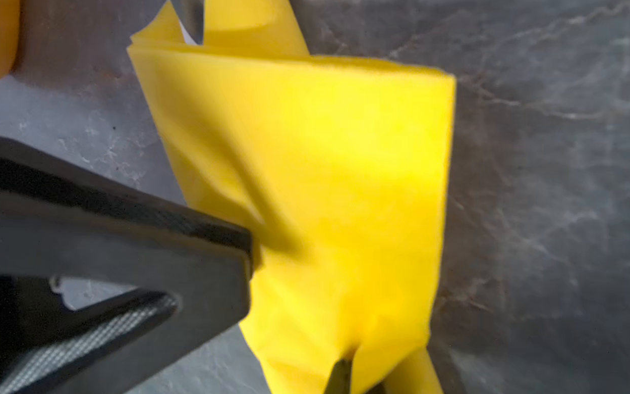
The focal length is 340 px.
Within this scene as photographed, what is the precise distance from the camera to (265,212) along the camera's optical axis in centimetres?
10.7

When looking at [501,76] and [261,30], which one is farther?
[261,30]

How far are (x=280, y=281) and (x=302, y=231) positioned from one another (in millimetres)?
20

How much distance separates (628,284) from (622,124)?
1.21 inches

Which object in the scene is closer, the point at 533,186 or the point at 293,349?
the point at 533,186

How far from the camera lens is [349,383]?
0.081 metres

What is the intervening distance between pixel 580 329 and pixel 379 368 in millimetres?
47

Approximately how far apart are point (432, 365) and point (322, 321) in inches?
1.28

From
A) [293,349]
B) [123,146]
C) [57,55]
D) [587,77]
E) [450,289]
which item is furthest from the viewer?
[57,55]

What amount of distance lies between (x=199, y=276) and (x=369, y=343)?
0.046m

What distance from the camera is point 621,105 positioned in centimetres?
6.1

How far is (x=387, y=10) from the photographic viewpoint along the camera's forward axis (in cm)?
8.9

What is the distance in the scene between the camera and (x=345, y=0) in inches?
3.79

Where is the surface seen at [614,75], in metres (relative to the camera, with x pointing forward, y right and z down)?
(0.061, 0.060, -0.023)

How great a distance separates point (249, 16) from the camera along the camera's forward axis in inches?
4.15

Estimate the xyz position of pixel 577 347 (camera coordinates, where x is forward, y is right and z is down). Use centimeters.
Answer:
(7.1, 5.9, 3.1)

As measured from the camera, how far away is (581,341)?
70 mm

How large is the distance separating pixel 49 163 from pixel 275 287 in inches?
2.79

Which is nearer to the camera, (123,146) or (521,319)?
(521,319)

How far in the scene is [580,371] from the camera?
7.1 centimetres

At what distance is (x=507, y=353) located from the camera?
80mm

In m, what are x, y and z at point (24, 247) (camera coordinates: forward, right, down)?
(0.068, -0.051, 0.008)

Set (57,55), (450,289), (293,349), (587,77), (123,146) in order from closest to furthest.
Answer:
(587,77), (450,289), (293,349), (123,146), (57,55)
